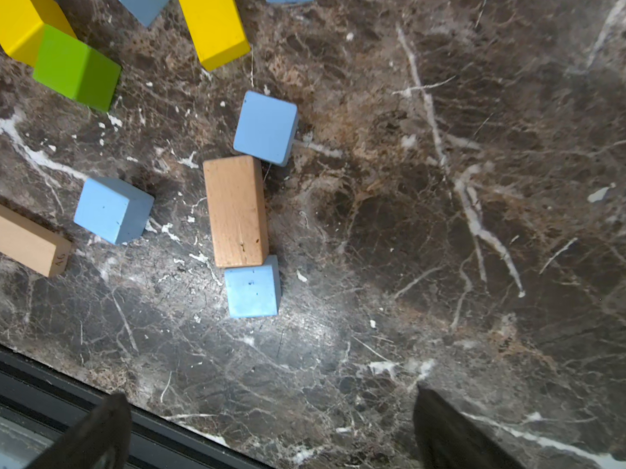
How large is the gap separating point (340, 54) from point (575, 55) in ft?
0.423

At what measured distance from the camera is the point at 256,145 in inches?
6.26

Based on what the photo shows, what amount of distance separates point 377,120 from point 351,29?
0.052m

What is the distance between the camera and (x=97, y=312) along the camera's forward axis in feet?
0.659

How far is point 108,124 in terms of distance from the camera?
18.2cm

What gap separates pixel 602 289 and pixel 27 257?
38.2 cm

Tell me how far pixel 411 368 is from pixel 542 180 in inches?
5.38

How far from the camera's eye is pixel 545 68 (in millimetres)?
188

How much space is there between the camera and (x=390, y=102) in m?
0.188

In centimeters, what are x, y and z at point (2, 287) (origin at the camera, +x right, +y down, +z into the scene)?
(-24.9, 4.0, 19.6)

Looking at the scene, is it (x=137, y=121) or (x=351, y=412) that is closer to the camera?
(x=137, y=121)

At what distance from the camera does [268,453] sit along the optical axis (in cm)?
22.1

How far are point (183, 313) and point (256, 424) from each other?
0.099 m

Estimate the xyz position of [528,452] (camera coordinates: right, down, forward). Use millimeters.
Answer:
(147, 142, 222)

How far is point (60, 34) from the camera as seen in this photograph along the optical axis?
0.480 feet

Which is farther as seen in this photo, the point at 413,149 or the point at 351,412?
the point at 351,412

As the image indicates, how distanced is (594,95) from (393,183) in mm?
115

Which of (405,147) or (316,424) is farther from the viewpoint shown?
(316,424)

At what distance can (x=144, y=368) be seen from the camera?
208 mm

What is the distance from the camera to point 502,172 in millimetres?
196

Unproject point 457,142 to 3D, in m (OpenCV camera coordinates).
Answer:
(0.085, -0.052, 0.192)
